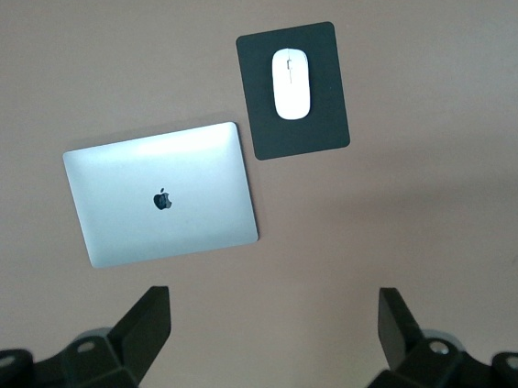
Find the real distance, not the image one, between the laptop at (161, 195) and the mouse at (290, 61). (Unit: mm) 313 millimeters
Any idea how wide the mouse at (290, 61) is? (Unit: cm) 5.6 centimeters
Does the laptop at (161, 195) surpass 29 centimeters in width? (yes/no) No
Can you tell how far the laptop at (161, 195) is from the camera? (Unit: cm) 61.0 centimeters
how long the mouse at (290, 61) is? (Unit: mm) 112 millimeters
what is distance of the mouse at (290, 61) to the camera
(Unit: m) 0.560 meters
